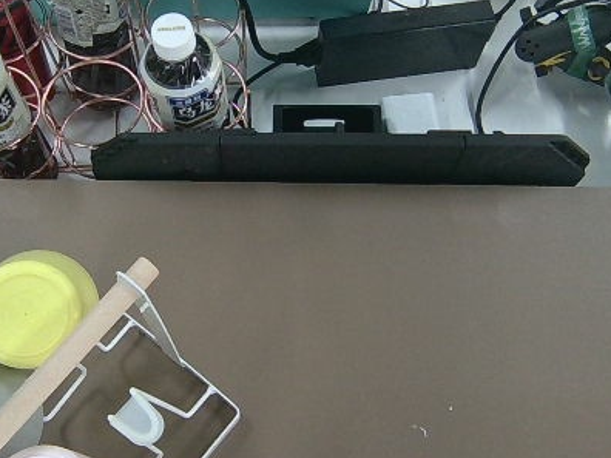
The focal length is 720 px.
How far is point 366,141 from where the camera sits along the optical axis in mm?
545

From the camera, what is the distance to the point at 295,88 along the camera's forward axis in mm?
733

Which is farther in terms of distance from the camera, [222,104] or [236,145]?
[222,104]

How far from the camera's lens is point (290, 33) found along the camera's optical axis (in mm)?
746

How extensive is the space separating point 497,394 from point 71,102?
47.2 cm

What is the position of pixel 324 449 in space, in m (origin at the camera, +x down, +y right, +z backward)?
(0.153, 0.013, -0.501)

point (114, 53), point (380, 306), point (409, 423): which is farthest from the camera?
point (114, 53)

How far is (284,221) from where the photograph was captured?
569 millimetres

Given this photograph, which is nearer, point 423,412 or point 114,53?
point 423,412

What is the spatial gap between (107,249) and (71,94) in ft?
0.720

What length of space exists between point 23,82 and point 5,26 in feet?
0.168

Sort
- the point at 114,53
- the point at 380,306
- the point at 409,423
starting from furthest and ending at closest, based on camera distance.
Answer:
the point at 114,53 > the point at 380,306 > the point at 409,423

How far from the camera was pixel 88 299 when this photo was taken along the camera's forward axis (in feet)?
1.353

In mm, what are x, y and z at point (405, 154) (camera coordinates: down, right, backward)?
(-56, 75, -556)

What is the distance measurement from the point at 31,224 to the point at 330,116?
0.289m

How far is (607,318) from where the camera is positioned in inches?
21.77

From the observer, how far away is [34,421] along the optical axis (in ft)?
1.330

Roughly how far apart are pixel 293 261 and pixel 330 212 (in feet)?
0.170

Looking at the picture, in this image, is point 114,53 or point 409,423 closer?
point 409,423

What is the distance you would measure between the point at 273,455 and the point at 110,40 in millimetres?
379

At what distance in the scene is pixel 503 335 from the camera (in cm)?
54.3

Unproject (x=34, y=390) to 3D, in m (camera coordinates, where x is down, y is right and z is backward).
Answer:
(0.078, -0.130, -0.335)

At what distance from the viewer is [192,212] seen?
56.7 centimetres
